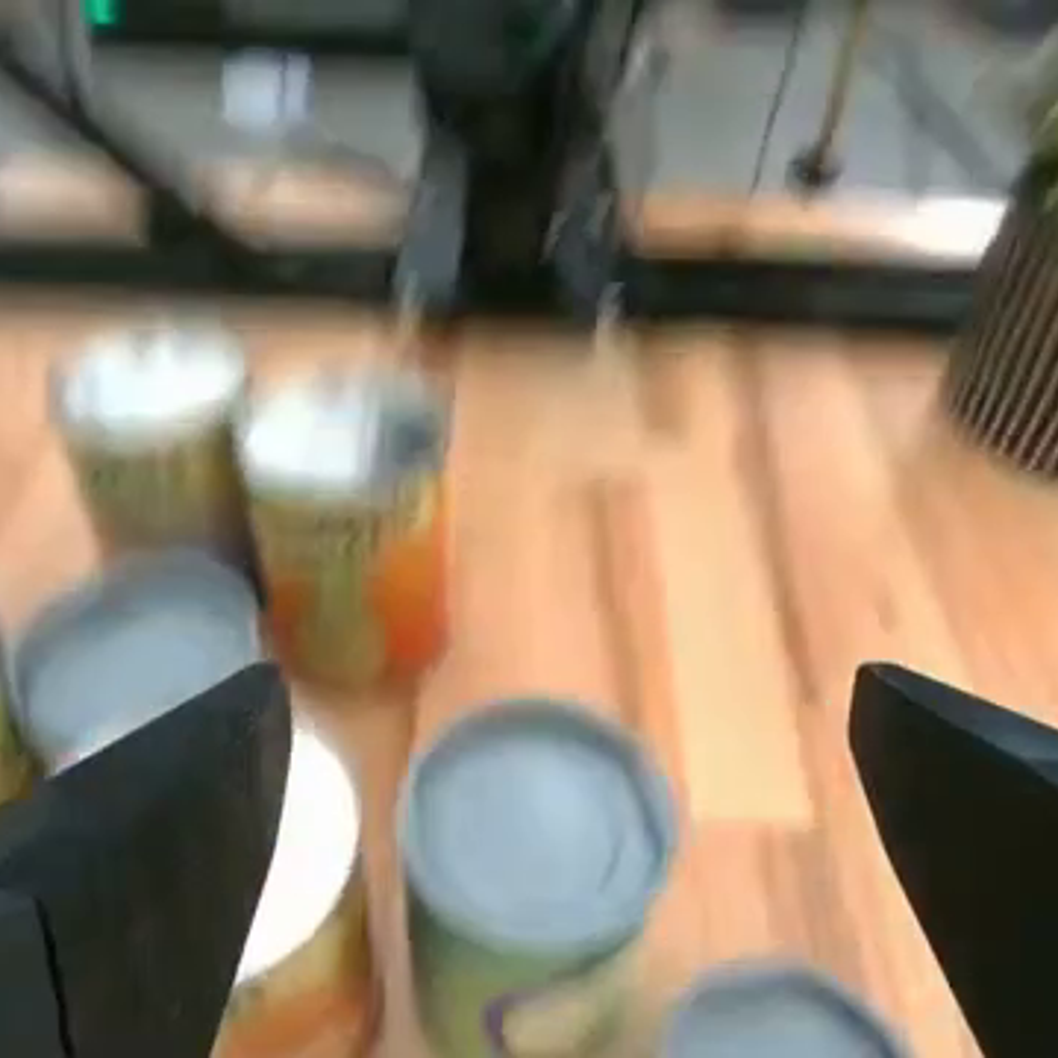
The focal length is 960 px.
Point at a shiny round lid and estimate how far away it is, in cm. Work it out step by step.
Location: (342, 430)
Endpoints: (242, 433), (445, 433)
Span in pixels = 445 - 242 = 203 px
True span ≈ 6.3 cm
Depth = focal length * true span / span in pixels = 960 * 6.3 / 203 = 29.8 cm
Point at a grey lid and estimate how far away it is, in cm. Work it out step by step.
Location: (539, 833)
Endpoints: (401, 825), (674, 825)
Span in pixels = 674 - 401 = 273 px
True span ≈ 6.5 cm
Depth = focal length * true span / span in pixels = 960 * 6.5 / 273 = 22.9 cm
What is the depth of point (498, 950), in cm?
20.1
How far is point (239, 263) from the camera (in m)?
0.542
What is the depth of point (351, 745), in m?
0.330
